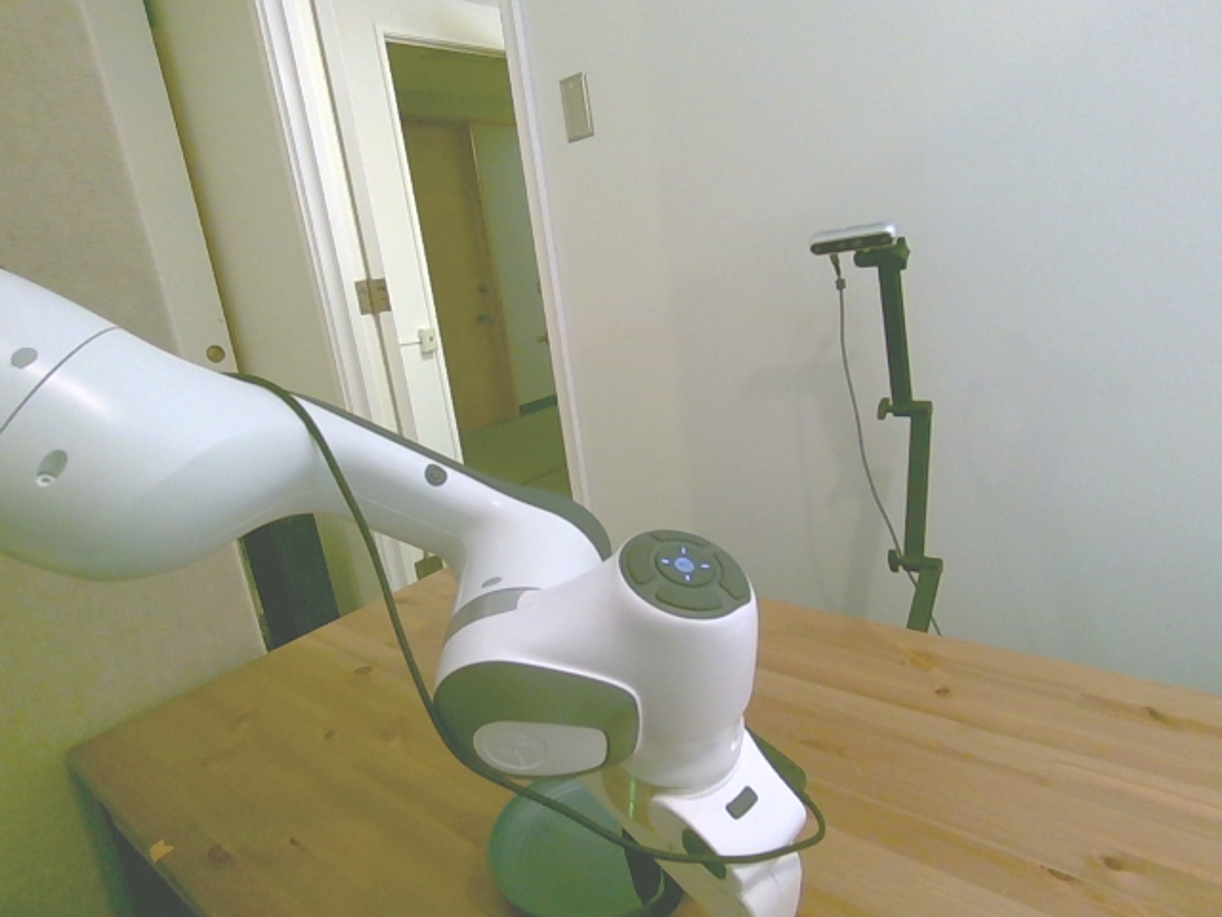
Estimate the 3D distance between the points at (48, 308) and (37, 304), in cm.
0.4
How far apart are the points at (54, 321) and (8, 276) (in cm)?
3.3
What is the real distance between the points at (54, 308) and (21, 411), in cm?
4.9
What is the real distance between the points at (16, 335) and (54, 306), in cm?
2.5
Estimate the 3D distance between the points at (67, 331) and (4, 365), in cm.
2.8
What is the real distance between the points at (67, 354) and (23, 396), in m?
0.02
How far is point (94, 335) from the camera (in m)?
0.32
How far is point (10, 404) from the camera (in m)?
0.29
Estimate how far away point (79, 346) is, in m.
0.31
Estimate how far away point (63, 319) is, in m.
0.32
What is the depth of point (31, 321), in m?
0.31
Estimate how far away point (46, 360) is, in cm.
30.2
